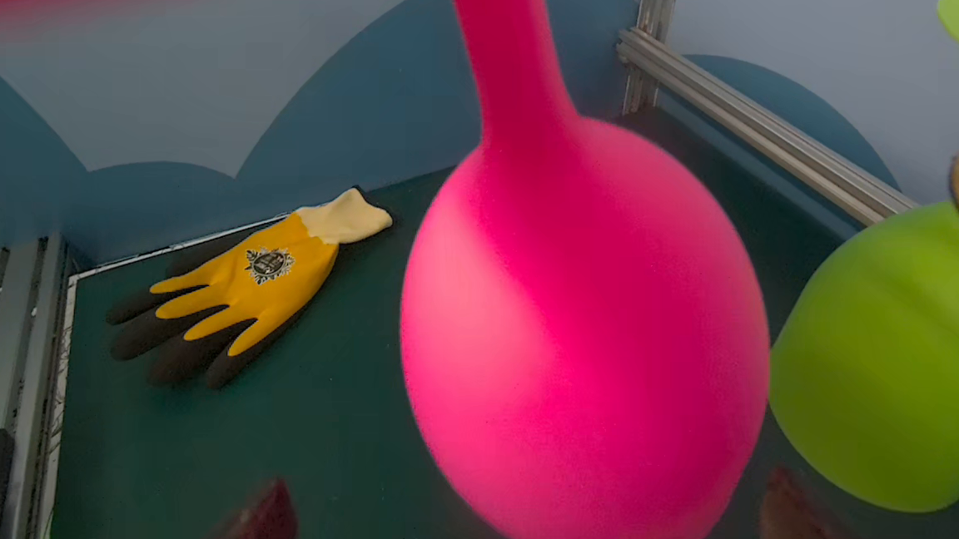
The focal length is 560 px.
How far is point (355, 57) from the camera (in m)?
0.642
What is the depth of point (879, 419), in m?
0.212
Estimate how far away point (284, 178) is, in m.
0.676
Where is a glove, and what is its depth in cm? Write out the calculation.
Pixel: (215, 314)
Edge pixels: (157, 355), (359, 191)
Span in pixels = sqrt((359 - 157)**2 + (355 - 191)**2) = 260 px
Actual span ~ 23.4 cm
Distance = focal length * actual span / span in pixels = 560 * 23.4 / 260 = 50.4 cm
